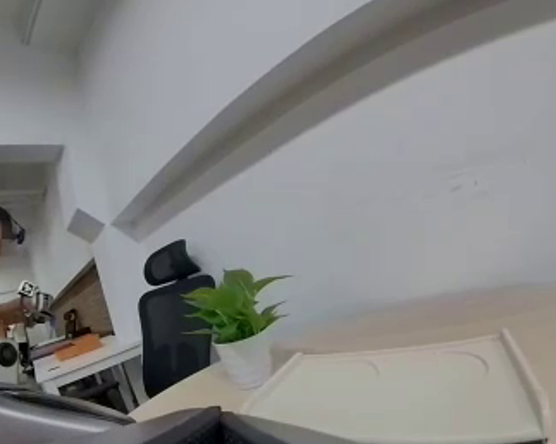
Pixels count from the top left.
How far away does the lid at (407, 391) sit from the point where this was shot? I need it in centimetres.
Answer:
Approximately 19.3 centimeters.
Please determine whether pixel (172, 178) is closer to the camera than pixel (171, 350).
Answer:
No.
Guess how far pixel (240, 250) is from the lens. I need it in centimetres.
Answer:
Approximately 104.4 centimeters.
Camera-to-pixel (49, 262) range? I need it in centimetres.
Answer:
Approximately 302.2 centimeters.
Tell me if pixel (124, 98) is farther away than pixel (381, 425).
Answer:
Yes.
